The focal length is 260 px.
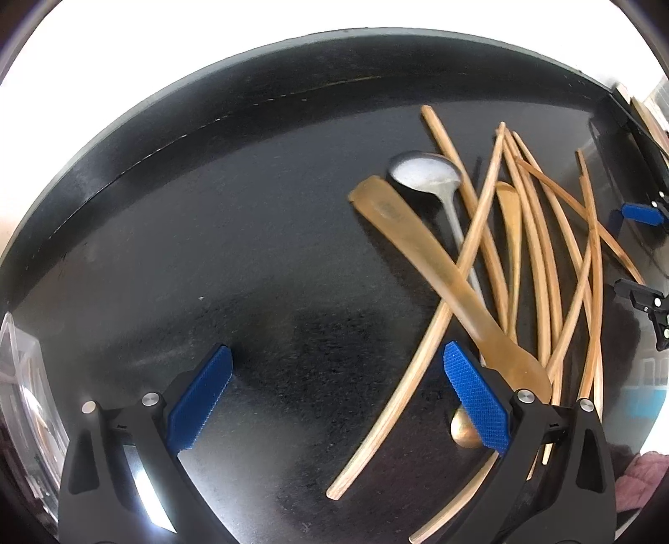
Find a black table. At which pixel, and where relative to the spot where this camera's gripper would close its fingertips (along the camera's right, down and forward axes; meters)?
(208,250), offset (-0.067, -0.048, 0.001)

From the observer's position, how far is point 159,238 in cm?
13.4

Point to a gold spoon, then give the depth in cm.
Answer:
(462, 431), 10.5 cm

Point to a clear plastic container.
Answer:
[25,401]

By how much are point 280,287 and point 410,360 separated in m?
0.075

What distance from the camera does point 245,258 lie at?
0.131 metres

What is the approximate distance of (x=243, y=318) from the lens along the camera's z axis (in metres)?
0.125

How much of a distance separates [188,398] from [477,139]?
230 mm

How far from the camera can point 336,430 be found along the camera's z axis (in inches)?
4.42

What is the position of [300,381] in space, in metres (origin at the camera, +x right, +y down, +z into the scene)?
(-0.015, 0.052, 0.119)

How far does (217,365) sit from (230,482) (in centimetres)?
8.1

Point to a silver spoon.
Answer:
(426, 171)

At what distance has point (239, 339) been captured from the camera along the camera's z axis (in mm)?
123

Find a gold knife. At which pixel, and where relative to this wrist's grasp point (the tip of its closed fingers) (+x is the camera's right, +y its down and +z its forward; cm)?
(435, 260), offset (4.8, -4.2, -1.9)

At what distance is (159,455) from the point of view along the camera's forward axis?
0.140ft

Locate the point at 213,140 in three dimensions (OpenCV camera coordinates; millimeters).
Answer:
(-83, -95, 151)

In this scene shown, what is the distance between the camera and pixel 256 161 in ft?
0.476

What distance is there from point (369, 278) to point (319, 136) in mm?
97

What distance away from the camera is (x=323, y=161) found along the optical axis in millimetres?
144
